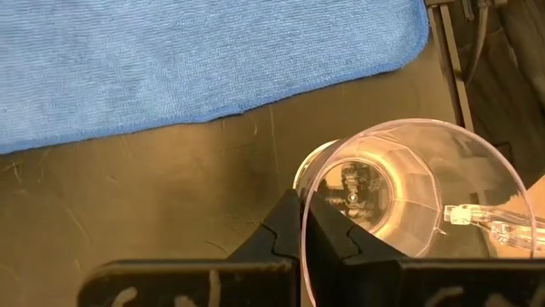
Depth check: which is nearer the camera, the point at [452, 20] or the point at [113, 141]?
the point at [113, 141]
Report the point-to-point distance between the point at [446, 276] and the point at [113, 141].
16.1 cm
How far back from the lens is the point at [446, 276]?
3.6 cm
